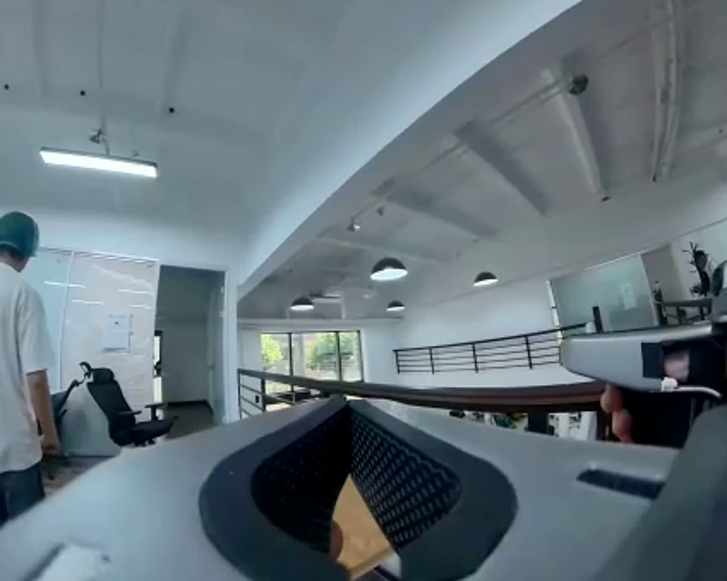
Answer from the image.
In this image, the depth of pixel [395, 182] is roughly 378.6 centimetres.
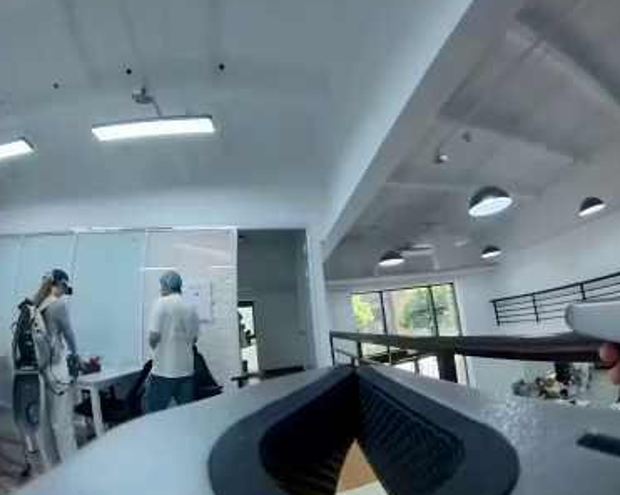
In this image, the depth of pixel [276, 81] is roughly 253.6 centimetres.
